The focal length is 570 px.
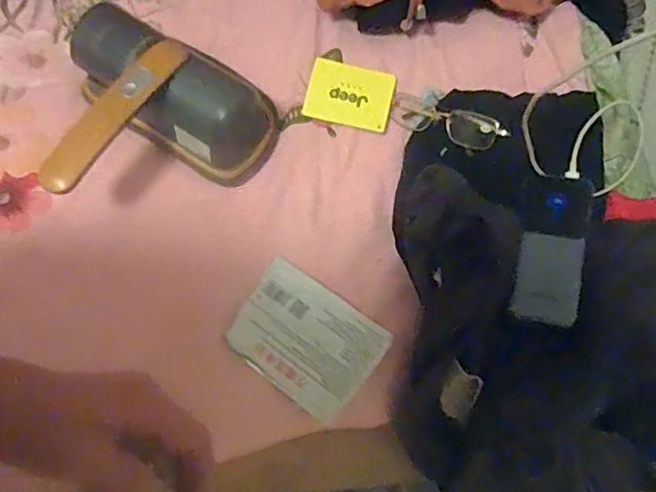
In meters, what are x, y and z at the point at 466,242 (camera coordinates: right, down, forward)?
(0.119, -0.003, 0.486)

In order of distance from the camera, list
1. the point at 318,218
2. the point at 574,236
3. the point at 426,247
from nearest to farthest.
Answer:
the point at 574,236
the point at 426,247
the point at 318,218

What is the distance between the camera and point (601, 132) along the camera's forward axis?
0.568 m

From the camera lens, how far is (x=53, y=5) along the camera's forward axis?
0.648 metres

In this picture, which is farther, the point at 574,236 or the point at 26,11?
the point at 26,11

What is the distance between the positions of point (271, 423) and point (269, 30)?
0.407m

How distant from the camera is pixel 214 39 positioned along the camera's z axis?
2.020 feet

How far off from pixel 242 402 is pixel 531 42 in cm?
48.2

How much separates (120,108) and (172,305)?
7.21 inches

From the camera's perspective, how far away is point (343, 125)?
23.67 inches

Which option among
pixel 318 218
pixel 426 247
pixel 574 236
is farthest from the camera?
pixel 318 218

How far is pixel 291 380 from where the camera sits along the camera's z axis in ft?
1.666

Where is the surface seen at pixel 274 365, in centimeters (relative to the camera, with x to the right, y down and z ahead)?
(-4.8, 10.8, 51.6)

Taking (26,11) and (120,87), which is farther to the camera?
(26,11)

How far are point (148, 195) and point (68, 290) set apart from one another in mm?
118

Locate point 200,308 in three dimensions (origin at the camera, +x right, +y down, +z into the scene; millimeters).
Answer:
(-121, 59, 538)

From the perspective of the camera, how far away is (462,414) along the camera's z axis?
1.644 feet

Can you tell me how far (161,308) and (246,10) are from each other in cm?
34.4

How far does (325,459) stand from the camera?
20.71 inches

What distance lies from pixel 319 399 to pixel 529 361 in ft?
0.601

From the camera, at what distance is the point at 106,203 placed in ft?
1.837

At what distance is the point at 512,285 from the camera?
463 mm

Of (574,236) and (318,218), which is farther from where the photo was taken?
(318,218)
